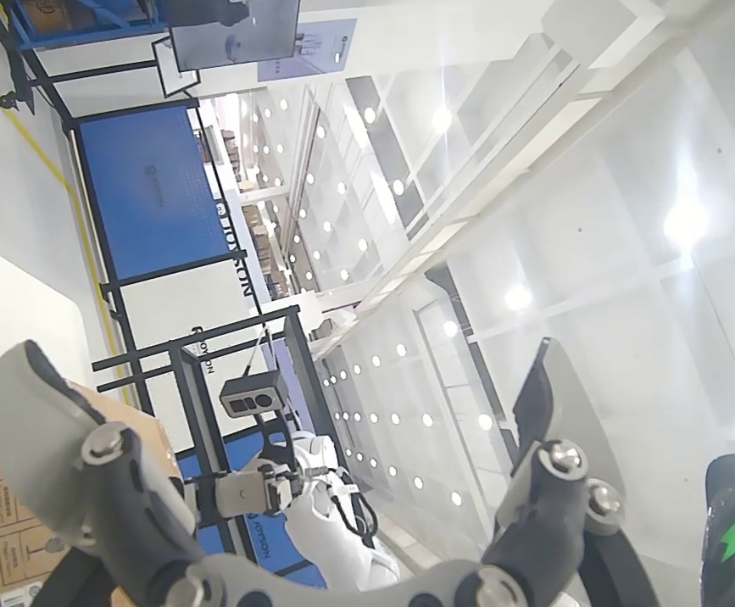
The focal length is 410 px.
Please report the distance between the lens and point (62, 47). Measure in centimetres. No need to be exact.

286 centimetres.

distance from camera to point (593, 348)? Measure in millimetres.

4637 millimetres.

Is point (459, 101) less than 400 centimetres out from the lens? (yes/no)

No.

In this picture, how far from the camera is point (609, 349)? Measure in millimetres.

4511 millimetres.

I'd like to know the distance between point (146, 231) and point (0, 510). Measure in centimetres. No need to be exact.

329 centimetres.

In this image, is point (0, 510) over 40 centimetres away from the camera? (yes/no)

No.

